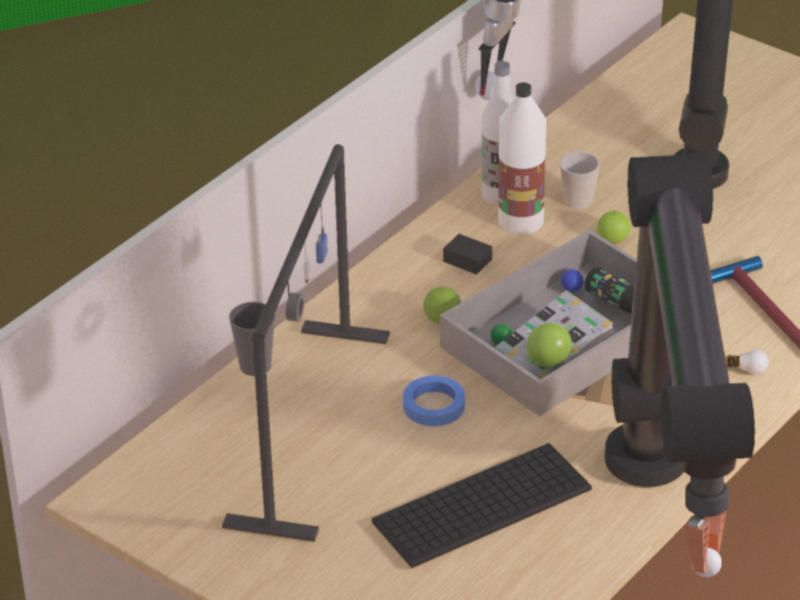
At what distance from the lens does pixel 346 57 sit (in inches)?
251.67

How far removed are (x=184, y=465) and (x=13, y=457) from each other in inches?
11.73

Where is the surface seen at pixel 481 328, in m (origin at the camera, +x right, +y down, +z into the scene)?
(0.150, 0.052, 4.558)

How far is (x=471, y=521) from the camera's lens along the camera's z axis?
4138 mm

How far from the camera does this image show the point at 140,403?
442.0 centimetres

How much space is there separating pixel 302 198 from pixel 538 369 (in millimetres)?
554

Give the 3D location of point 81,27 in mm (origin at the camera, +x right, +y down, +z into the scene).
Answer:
(-837, -716, 6525)

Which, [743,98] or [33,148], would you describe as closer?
[743,98]

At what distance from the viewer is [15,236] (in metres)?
5.811

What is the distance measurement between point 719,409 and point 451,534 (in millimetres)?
753

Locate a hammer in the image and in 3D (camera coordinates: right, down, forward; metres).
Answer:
(757, 293), at (0.661, -0.012, 4.595)

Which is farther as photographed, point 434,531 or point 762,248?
point 762,248

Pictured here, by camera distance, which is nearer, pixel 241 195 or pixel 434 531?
pixel 434 531

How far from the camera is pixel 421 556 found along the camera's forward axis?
407.9 cm

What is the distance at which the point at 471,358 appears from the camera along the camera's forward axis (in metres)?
4.457

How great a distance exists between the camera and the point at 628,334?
174.82 inches

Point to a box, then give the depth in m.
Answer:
(467,253), 4.687 m

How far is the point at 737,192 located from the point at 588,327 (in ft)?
1.941

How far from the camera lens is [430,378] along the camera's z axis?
4418 millimetres
